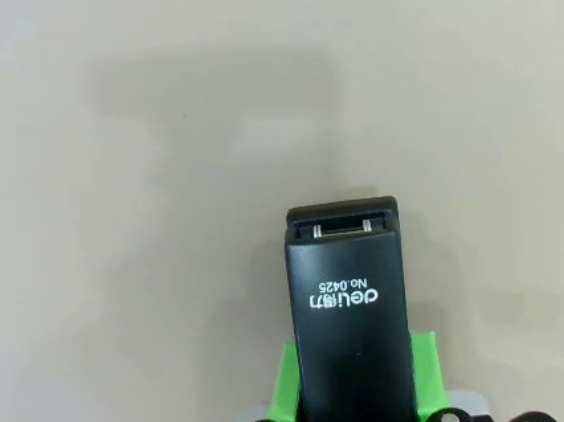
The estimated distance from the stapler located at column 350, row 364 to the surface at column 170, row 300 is 8 centimeters.
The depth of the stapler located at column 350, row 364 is 11 centimeters.
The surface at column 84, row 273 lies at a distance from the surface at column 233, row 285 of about 5 centimeters.
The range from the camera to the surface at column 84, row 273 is 16 centimeters.
